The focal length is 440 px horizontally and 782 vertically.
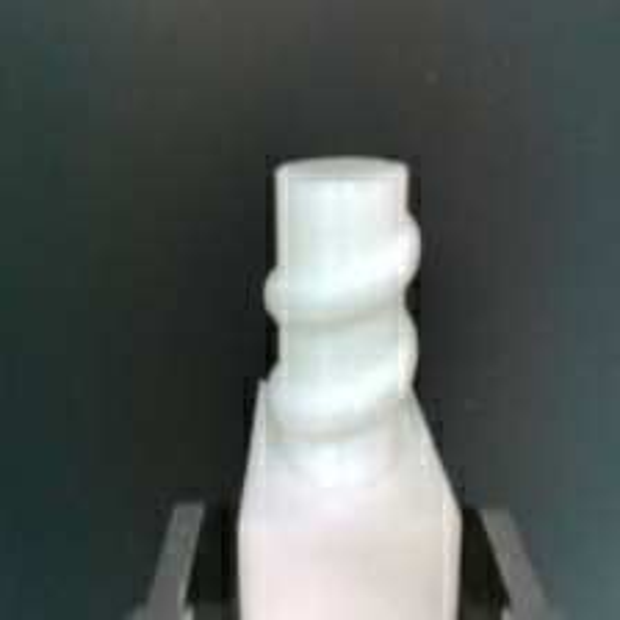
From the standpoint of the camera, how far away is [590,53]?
0.304ft

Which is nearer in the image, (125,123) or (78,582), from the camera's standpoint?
(125,123)

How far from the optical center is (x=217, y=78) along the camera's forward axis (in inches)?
4.22

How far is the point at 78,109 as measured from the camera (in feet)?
0.376

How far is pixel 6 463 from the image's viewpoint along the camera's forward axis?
134 millimetres

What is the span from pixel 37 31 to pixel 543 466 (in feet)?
0.467

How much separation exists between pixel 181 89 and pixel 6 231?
0.191 feet

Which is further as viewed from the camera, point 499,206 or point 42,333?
point 42,333

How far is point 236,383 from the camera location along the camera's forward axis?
4.62 inches

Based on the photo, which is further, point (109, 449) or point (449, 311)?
point (109, 449)

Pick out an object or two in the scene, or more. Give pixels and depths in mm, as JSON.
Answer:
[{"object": "leg", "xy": [339, 416], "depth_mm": 68}]

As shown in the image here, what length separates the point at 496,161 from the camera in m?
0.099

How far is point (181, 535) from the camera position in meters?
0.078

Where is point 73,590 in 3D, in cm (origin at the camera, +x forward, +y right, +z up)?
(13.6, -7.5, -5.0)

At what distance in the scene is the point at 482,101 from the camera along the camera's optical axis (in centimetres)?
9.8

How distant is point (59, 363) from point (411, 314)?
0.099 metres

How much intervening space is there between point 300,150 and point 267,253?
0.017 meters

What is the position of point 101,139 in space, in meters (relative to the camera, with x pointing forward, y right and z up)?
(0.115, -0.056, 0.024)
